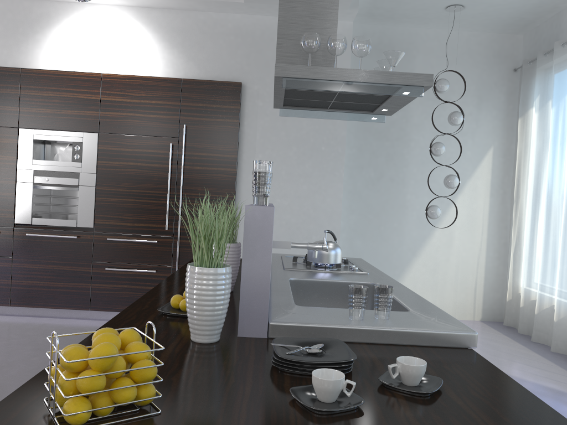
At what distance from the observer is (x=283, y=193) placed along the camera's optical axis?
5055 mm

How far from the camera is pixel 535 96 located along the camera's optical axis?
5460 millimetres

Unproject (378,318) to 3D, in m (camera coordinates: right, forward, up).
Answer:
(0.35, 1.80, -0.39)

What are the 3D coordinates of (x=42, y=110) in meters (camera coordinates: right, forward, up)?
(-2.41, 4.91, 1.02)

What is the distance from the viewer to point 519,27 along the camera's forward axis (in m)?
5.70

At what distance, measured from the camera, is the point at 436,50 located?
5924mm

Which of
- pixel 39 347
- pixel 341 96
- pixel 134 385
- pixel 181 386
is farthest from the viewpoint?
pixel 39 347

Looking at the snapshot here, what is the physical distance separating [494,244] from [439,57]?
7.77 ft

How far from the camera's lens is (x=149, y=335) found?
1616mm

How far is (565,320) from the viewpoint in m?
4.67

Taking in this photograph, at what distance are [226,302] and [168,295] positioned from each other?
2.61ft

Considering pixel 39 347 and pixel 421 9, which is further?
pixel 421 9

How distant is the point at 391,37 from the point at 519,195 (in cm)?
239

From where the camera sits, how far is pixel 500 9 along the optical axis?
5239 mm

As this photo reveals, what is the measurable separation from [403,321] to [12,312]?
15.0ft

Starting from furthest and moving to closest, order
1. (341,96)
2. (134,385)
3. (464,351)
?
(341,96)
(464,351)
(134,385)

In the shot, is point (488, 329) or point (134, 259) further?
point (488, 329)

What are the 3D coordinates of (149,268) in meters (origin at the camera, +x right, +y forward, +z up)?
(-1.36, 4.98, -0.56)

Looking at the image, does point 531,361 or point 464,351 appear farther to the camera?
point 531,361

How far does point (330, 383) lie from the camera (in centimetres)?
112

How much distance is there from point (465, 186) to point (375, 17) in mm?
2277

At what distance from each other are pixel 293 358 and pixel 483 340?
4.42m

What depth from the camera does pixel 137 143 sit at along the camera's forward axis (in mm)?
4945
